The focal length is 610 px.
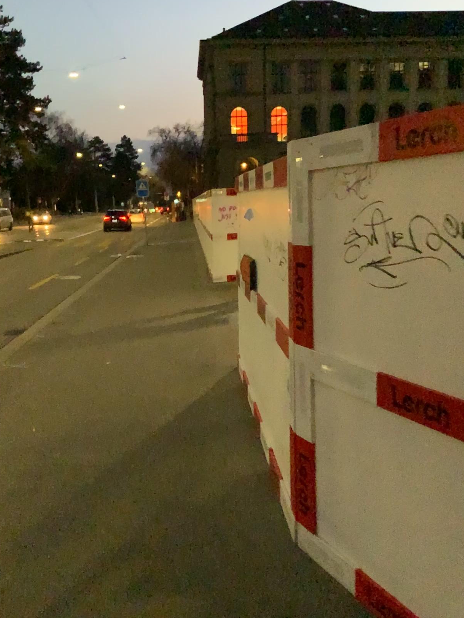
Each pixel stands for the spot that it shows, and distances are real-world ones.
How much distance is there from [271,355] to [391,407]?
5.30 feet

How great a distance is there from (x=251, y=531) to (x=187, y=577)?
1.77ft

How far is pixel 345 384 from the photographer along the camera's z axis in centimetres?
280

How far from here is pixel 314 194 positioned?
2.88m

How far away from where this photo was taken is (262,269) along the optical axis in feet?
13.3

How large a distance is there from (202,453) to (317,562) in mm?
1579

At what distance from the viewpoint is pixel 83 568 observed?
10.3 feet

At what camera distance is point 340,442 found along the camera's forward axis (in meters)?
2.90

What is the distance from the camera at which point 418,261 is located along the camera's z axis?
230 centimetres

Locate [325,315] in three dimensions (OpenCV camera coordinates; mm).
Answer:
(441, 31, 2883)

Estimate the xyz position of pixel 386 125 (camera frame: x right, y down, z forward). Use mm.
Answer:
(591, -703, 2367)

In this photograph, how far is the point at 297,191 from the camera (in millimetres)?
2983

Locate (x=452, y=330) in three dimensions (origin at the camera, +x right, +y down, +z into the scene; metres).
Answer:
(0.78, 0.07, 2.18)

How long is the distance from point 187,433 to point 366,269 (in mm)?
2811

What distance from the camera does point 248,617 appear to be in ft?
8.98

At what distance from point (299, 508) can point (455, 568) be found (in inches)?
40.8

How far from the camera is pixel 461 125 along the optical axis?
6.67 feet
